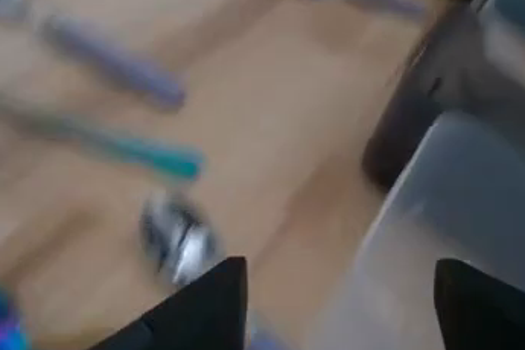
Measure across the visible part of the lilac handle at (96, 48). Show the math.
True size ≈ 9.6 cm
Edges: (47, 20), (184, 100)
Size in pixels = √((184 - 47)² + (100 - 20)²) = 159 px
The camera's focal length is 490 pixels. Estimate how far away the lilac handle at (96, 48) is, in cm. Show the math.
Depth = focal length · true size / size in pixels = 490 · 9.6 / 159 = 29.6 cm
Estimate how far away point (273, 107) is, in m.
0.34
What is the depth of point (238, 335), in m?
0.10
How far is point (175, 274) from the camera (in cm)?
23.0
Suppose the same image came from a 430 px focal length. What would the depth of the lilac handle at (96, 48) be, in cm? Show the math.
Depth = focal length · true size / size in pixels = 430 · 9.6 / 159 = 26.0 cm
